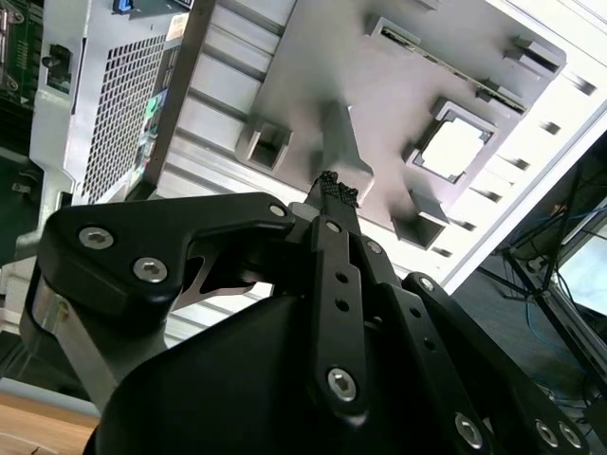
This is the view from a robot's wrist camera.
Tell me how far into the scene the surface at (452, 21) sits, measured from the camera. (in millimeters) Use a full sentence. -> The z-distance from the camera to the surface at (452, 21) is 292 millimeters.
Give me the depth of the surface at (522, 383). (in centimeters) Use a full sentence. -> Along the camera's viewing axis, the surface at (522, 383) is 8.9 centimeters out.
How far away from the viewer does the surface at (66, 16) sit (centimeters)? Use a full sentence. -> The surface at (66, 16) sits 15.2 centimeters from the camera.
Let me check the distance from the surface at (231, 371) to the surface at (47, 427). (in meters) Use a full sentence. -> The segment joining the surface at (231, 371) and the surface at (47, 427) has a length of 1.024 meters.
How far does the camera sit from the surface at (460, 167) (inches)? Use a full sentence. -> Looking through the camera, the surface at (460, 167) is about 13.4 inches away.
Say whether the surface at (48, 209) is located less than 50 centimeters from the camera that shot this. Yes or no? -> Yes.
